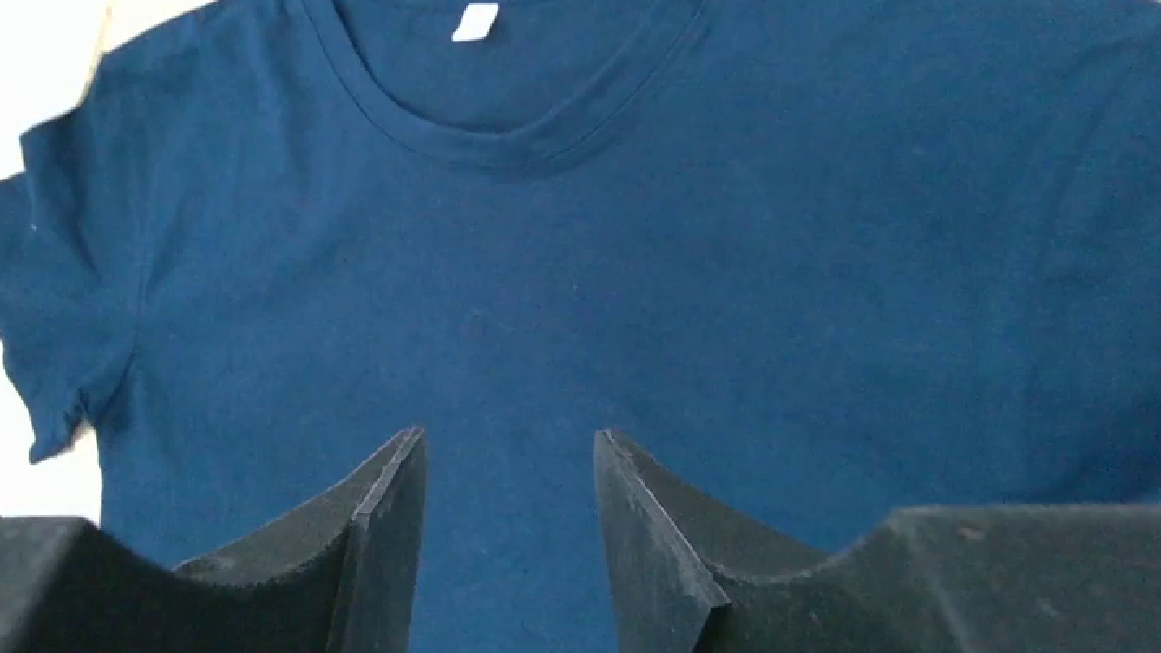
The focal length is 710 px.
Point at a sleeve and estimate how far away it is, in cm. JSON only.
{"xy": [56, 229], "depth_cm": 41.9}
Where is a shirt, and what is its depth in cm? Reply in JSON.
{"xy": [763, 218], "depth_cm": 24.3}
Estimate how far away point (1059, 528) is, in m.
0.034
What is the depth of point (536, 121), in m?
0.279
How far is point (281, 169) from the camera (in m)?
0.340
